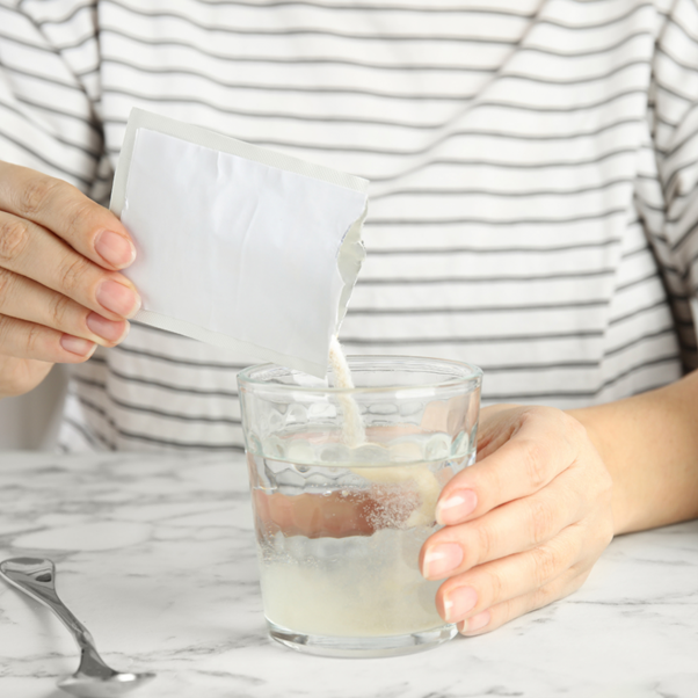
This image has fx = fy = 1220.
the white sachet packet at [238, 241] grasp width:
7.6 cm.
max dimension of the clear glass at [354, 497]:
10.2 cm.
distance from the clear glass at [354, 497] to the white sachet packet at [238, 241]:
9.8 cm.
